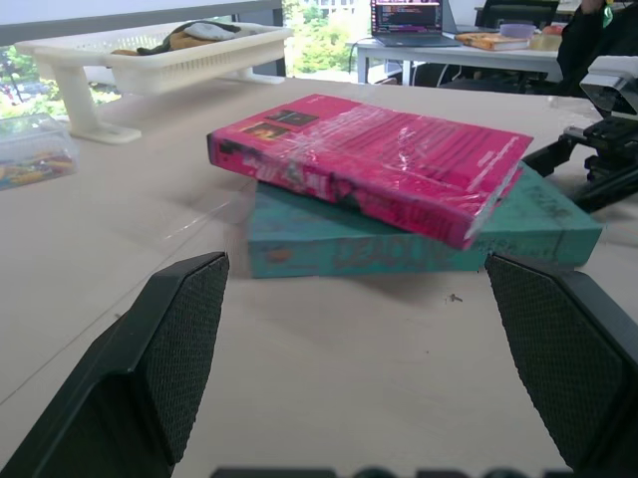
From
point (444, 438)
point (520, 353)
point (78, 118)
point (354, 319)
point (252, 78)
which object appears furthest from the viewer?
point (252, 78)

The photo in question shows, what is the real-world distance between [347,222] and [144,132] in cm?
37.0

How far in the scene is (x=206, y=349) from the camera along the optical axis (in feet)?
0.278

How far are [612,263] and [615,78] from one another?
14.2 centimetres

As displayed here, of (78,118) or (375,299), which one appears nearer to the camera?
(375,299)

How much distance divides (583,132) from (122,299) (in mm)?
390

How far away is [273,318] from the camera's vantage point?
23.0 centimetres

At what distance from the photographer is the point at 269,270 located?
25.8 centimetres

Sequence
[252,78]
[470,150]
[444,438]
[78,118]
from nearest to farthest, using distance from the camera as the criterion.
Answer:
[444,438] < [470,150] < [78,118] < [252,78]

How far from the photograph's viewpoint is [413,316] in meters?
0.230

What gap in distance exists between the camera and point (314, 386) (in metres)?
0.192

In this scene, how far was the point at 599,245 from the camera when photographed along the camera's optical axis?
28.7cm

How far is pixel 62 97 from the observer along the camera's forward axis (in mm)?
480

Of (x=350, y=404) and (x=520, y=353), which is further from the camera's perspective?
(x=350, y=404)

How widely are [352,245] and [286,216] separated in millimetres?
53

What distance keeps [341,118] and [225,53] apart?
0.266 m

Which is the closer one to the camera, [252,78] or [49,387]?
[49,387]

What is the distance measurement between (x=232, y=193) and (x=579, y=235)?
0.277 m

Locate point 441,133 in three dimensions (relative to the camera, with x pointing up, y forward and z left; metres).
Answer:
(0.092, 0.336, -0.104)

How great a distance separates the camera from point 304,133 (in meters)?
0.331

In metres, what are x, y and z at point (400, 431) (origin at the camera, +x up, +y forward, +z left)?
(-0.084, 0.172, -0.035)

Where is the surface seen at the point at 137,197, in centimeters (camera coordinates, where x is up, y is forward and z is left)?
(4.0, 35.8, 16.8)

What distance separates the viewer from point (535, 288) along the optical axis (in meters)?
0.081
